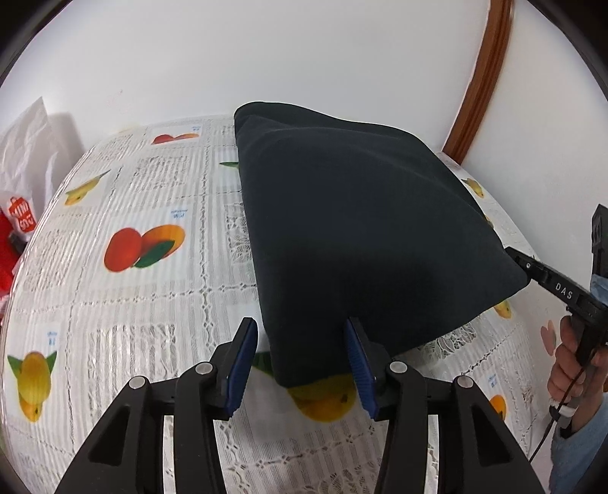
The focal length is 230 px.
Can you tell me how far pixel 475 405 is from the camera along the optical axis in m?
0.05

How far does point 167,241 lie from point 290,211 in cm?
11.4

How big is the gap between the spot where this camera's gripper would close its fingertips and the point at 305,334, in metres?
0.01

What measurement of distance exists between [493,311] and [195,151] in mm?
435

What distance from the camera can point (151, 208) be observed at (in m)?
0.20

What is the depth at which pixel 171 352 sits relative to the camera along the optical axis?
127 millimetres

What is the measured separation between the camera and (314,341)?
117mm

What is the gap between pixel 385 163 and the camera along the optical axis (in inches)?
7.65

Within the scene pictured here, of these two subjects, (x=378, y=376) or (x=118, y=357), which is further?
(x=118, y=357)

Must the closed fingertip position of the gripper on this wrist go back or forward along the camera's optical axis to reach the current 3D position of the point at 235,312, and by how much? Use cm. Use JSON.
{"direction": "forward", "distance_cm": 2.3}

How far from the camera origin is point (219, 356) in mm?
84

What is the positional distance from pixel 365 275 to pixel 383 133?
240 millimetres

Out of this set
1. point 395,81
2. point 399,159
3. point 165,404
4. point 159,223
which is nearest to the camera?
point 165,404

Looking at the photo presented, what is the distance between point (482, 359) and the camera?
155 mm

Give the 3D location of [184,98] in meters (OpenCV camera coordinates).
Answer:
(-0.224, -0.318, 0.322)

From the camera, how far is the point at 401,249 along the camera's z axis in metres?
0.14

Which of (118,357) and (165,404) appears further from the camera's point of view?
(118,357)

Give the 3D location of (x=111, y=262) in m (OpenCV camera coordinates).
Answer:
(-0.165, -0.001, 0.155)

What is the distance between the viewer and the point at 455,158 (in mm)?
568

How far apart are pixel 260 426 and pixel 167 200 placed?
0.727 feet

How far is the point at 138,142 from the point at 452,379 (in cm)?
51.1

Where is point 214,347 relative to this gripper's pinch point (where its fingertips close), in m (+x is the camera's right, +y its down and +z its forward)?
(-0.055, 0.018, 0.005)

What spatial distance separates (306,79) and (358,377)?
19.90 inches

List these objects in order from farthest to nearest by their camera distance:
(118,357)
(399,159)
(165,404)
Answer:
(399,159) > (118,357) > (165,404)

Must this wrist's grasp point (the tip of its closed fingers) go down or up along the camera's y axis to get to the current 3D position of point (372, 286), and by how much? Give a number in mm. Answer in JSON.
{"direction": "up", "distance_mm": 22}

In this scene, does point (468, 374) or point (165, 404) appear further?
point (468, 374)

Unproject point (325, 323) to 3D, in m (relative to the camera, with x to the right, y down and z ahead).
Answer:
(0.013, 0.031, 0.120)
